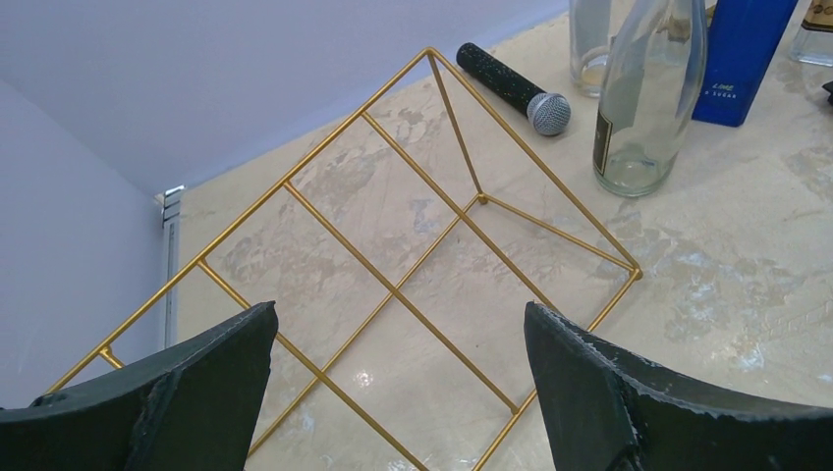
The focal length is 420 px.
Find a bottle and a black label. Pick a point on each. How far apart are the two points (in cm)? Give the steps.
Bottle: at (654, 71), depth ≈ 34.1 cm
Black label: at (602, 123), depth ≈ 40.6 cm
Gap across the image ≈ 3.0 cm
Depth gap = 40.6 - 34.1 = 6.5 cm
Total distance = √(gap across the image² + depth gap²) = √(3.0² + 6.5²) = 7.2 cm
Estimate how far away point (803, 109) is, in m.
0.465
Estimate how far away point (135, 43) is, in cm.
55.8
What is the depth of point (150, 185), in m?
0.710
